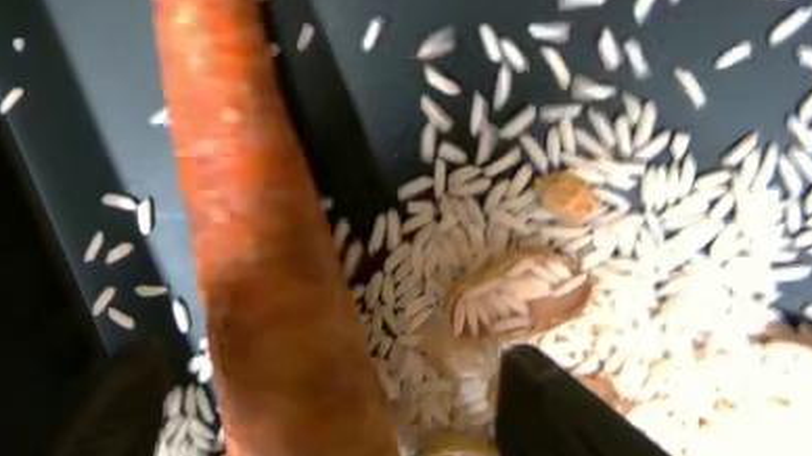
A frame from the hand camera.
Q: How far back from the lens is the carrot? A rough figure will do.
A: Roughly 0.10 meters.
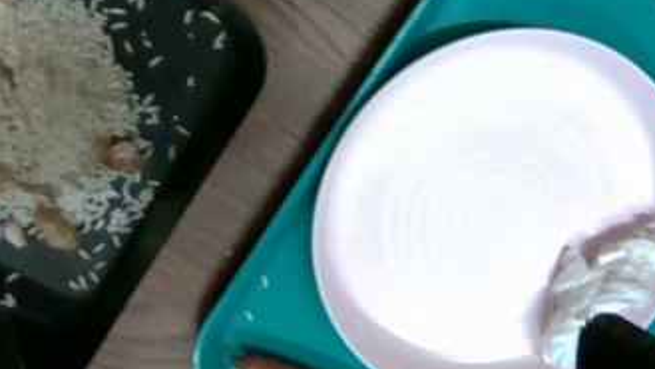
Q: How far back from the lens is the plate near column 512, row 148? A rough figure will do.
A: Roughly 0.30 meters.
